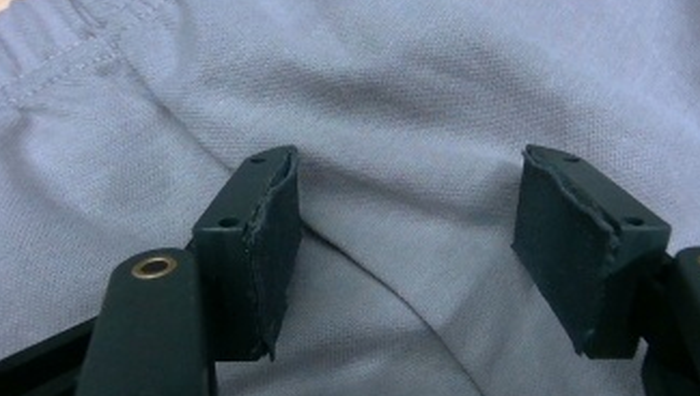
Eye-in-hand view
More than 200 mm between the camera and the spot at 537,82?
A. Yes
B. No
B. No
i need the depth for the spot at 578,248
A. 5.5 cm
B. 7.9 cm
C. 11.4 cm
B. 7.9 cm
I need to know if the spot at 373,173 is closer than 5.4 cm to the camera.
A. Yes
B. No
B. No
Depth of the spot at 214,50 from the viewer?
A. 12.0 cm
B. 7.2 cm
A. 12.0 cm
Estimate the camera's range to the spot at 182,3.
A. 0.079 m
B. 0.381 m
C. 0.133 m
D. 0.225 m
C. 0.133 m
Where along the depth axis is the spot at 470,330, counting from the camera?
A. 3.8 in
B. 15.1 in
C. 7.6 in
A. 3.8 in
